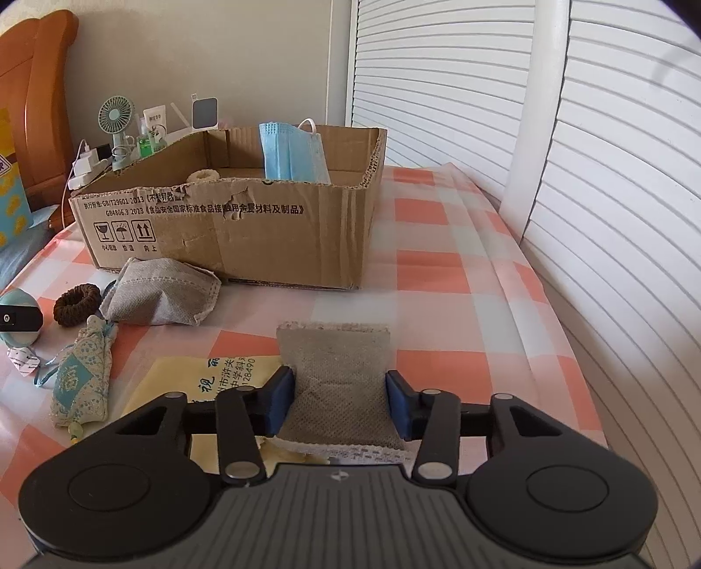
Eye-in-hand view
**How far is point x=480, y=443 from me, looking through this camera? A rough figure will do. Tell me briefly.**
5 inches.

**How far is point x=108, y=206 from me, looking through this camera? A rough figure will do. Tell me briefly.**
8 inches.

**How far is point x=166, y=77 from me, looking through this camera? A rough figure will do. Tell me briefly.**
28 inches.

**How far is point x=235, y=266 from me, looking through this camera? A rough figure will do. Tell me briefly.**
9 inches.

